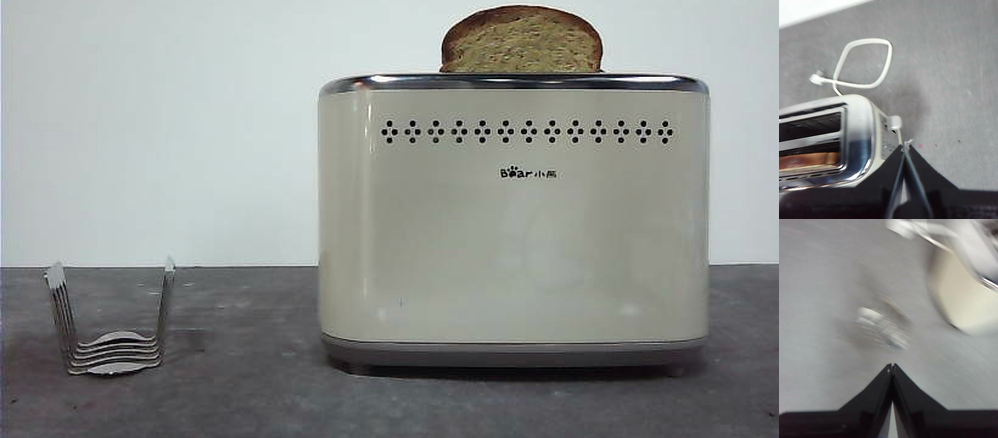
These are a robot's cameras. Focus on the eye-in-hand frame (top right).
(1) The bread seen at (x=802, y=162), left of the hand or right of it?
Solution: Left
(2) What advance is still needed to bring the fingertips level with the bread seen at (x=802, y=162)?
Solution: 0.173 m
